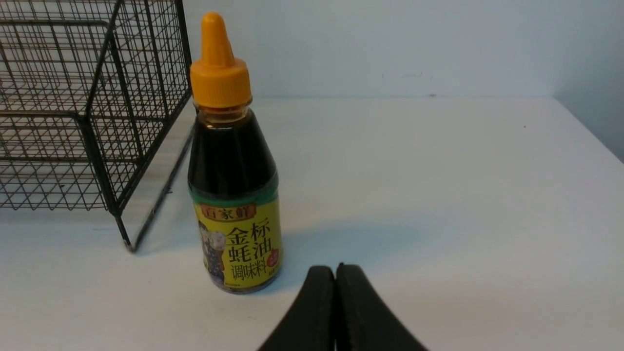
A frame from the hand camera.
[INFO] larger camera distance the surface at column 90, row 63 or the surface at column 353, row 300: surface at column 90, row 63
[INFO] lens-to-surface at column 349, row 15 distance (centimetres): 53.4
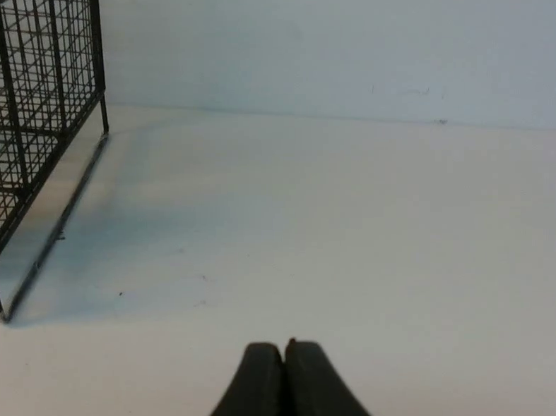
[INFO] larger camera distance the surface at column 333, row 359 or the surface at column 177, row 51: surface at column 177, row 51
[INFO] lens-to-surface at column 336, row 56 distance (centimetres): 57.3
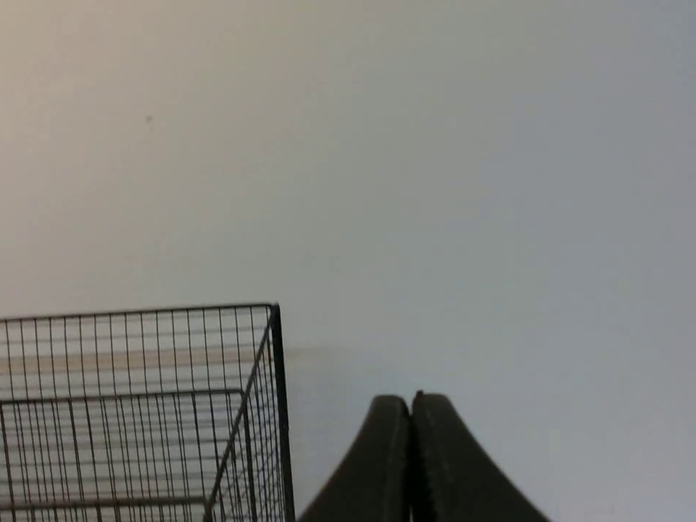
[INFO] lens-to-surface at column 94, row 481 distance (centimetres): 62.0
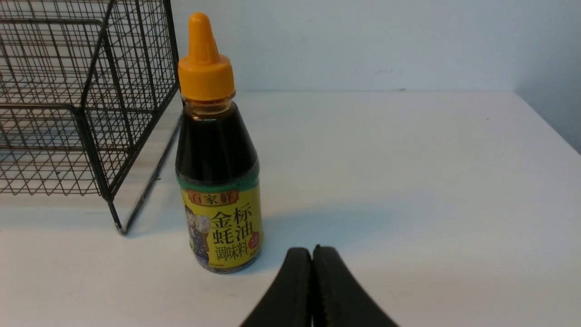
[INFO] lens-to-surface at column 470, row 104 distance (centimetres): 57.0
